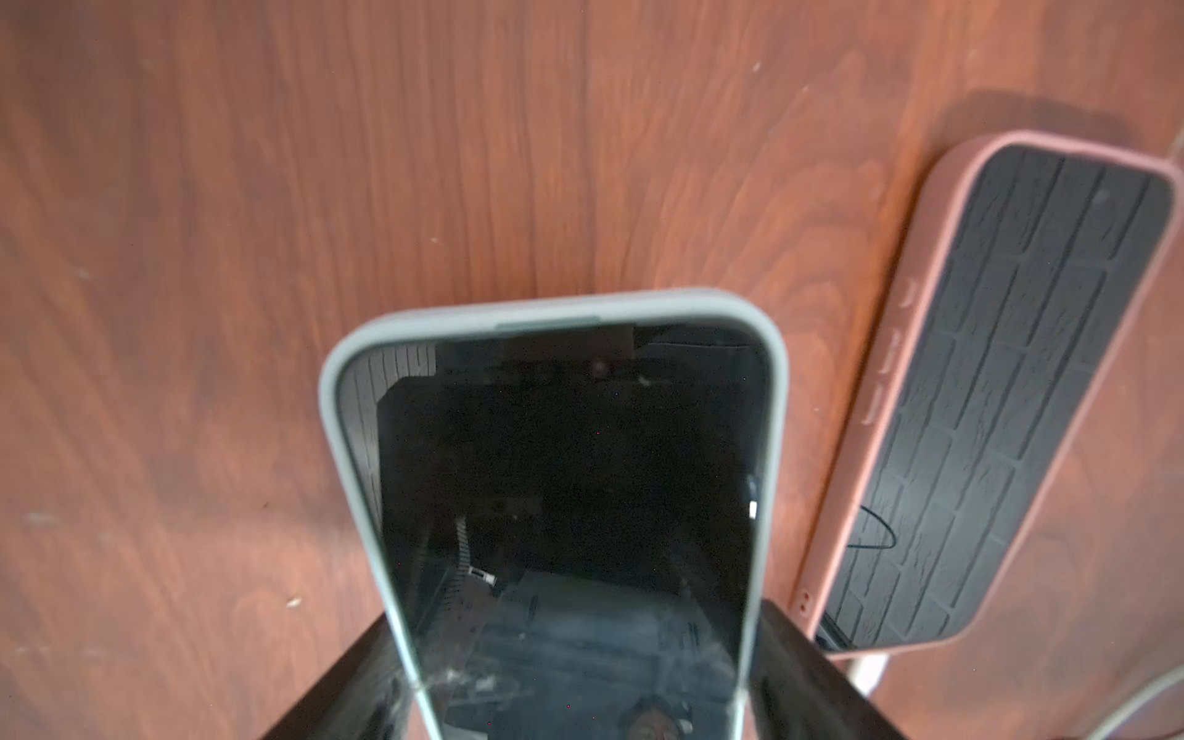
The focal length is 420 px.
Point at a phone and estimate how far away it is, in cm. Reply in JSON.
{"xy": [1046, 217], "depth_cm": 10.2}
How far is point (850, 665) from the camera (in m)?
0.16
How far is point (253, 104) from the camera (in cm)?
7.4
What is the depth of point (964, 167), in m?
0.10
